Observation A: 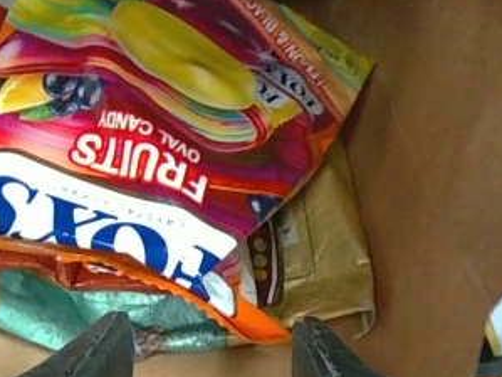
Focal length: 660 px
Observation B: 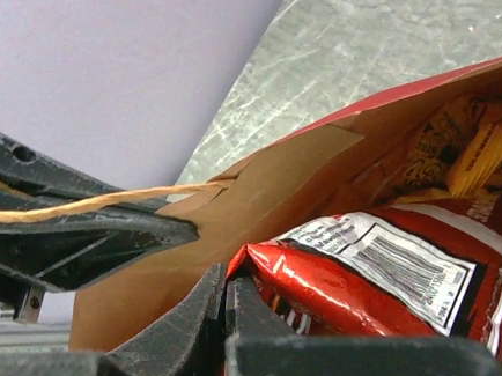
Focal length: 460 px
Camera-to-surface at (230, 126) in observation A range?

21.3 cm

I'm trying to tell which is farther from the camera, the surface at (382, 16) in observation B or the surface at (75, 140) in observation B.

The surface at (75, 140) in observation B

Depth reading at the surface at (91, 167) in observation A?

19.3 cm

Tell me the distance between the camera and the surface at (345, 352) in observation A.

11.3 cm

